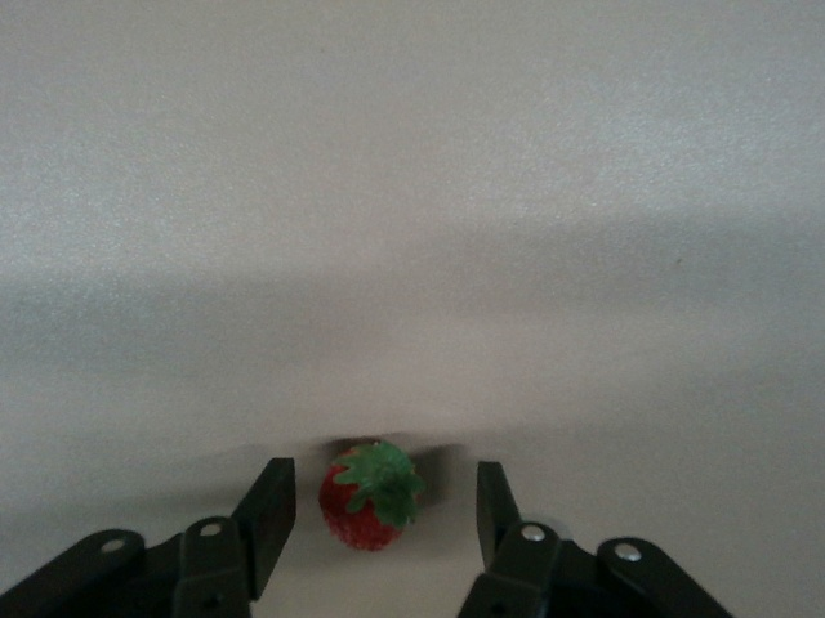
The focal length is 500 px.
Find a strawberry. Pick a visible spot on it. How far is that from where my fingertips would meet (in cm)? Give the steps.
Where the fingertips would meet: at (385, 503), depth ≈ 16.4 cm
Strawberry: at (370, 486), depth ≈ 15.3 cm
Forward = object depth − fingertip depth = 15.3 − 16.4 = -1.1 cm
Right of the fingertips ≈ -0.4 cm
Down from the fingertips ≈ -1.0 cm
Distance = √(forward² + right² + down²) = √((-1.1)² + (-0.4)² + (-1.0)²) = 1.5 cm
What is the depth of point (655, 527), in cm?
17.8
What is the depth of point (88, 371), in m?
0.164
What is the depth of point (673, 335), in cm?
16.8
